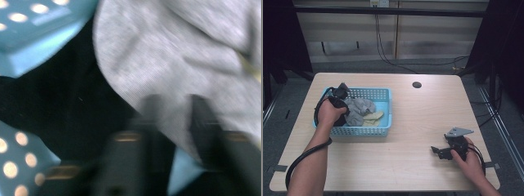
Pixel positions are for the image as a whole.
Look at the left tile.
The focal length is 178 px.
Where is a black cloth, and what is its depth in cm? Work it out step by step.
Pixel: (60, 106)
Endpoints: (39, 66), (90, 158)
Span in pixels = √((90 − 39)² + (158 − 66)²) = 105 px
Actual span ≈ 6.9 cm
Depth = focal length × actual span / span in pixels = 178 × 6.9 / 105 = 11.7 cm
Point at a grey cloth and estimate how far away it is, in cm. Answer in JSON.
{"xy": [179, 61], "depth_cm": 10.6}
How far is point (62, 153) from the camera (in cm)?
12.5
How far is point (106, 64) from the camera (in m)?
0.098
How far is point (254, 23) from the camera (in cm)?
10.2
